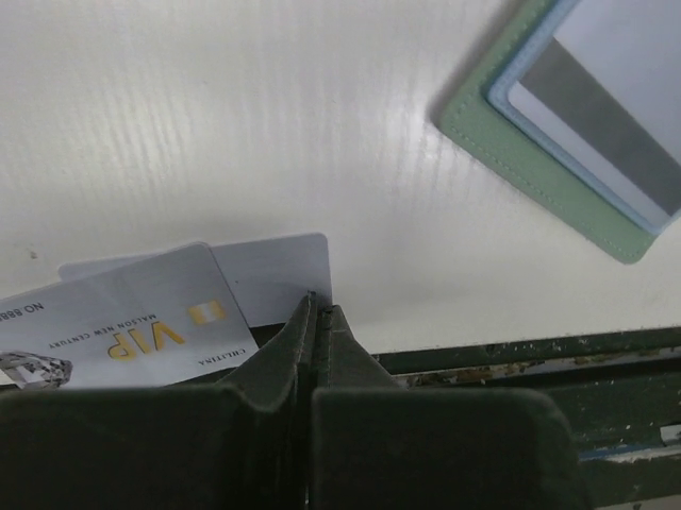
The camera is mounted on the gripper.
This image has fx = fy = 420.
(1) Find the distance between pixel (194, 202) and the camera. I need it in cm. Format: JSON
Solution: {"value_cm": 12.3}
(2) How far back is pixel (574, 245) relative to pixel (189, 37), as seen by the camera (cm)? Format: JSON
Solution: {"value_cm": 5.3}
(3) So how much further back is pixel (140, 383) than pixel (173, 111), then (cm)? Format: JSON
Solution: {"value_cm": 4.8}
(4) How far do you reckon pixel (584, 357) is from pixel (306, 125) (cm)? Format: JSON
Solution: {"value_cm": 16.8}
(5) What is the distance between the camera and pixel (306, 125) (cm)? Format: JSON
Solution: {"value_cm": 11.6}
